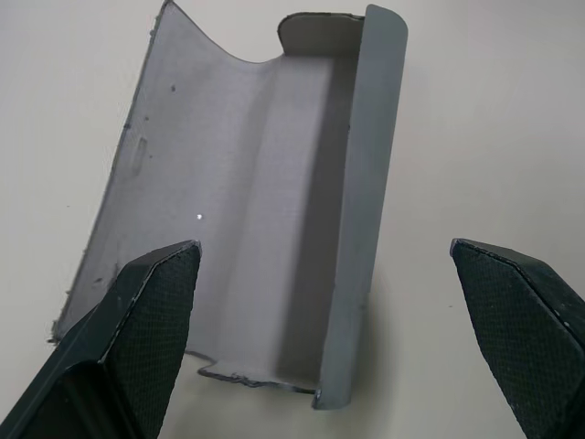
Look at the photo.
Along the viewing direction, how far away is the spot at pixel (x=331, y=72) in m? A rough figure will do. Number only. 0.18
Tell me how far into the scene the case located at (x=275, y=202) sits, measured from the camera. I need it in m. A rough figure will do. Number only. 0.16
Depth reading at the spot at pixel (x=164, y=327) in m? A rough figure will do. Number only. 0.07
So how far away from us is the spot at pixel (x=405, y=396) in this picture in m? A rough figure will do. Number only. 0.12
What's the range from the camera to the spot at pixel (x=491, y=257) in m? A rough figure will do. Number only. 0.08
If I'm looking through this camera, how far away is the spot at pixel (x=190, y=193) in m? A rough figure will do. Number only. 0.18
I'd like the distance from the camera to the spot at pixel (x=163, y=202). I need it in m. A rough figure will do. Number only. 0.17
